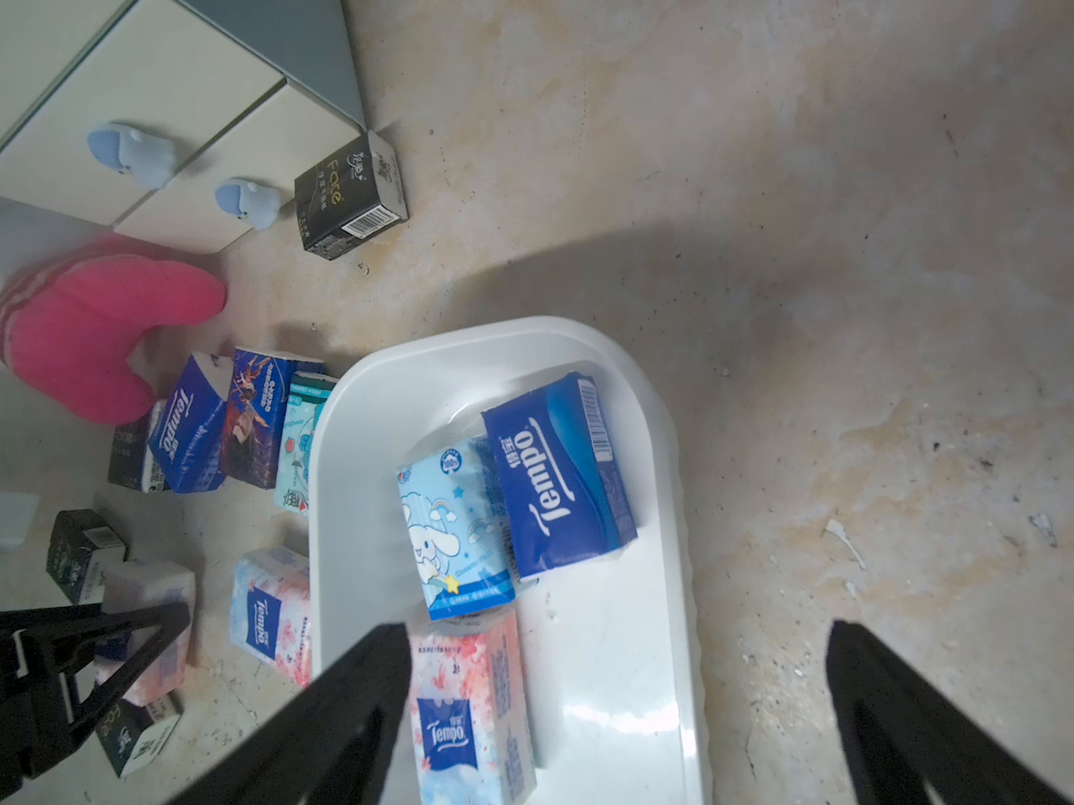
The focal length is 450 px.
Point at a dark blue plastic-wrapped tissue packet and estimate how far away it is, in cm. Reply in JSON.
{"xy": [546, 431], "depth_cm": 18.8}
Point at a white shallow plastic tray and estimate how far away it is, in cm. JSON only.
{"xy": [605, 616], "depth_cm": 21.3}
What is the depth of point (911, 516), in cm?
17.4
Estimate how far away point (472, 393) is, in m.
0.236
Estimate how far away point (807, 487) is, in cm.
18.8
